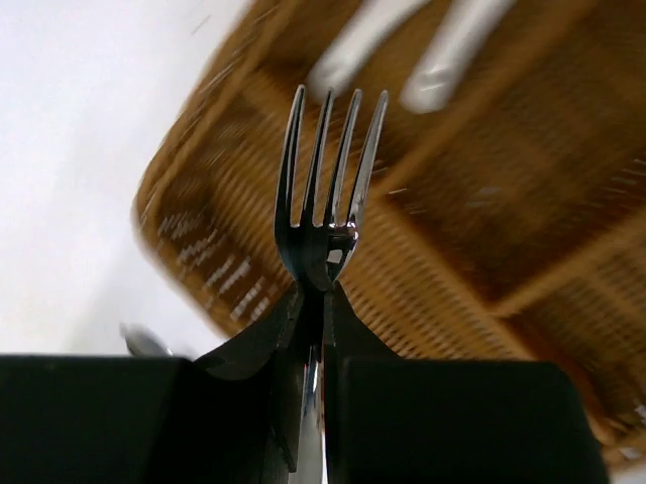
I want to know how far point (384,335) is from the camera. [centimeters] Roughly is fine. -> about 28 cm
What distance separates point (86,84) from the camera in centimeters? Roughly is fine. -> about 29 cm
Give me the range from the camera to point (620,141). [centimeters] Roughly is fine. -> about 20 cm
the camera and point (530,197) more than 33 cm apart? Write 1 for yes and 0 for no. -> 0
